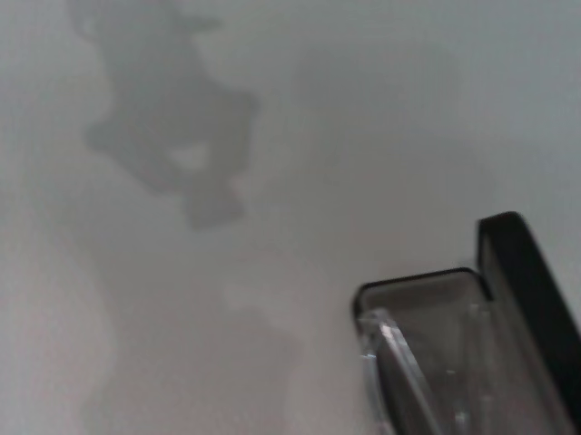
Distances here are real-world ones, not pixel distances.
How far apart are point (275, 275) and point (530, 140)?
198 mm

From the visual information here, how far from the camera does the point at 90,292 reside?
26.9 centimetres

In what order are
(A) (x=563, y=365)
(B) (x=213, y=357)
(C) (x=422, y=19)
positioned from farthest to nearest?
(C) (x=422, y=19) > (B) (x=213, y=357) > (A) (x=563, y=365)

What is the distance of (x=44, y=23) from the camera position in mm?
344

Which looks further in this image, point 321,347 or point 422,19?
point 422,19

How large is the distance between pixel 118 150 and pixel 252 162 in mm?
75

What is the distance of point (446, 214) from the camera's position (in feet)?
1.056

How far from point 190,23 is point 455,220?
21.3 cm

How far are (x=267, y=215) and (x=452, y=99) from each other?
0.158 metres

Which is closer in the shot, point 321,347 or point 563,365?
point 563,365

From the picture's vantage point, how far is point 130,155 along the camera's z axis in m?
0.309

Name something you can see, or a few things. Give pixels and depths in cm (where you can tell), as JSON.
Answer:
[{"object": "glasses", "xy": [398, 363]}, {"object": "case", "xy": [522, 289], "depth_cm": 22.0}]

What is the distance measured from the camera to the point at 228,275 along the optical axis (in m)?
0.283

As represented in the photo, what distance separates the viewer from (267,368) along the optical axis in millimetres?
263

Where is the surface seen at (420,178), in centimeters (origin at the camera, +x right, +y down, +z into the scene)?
(7.5, -2.4, 33.2)

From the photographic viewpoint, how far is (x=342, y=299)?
11.27 inches

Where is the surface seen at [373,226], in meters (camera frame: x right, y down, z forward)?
(0.044, 0.004, 0.311)

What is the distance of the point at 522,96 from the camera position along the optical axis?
382 millimetres
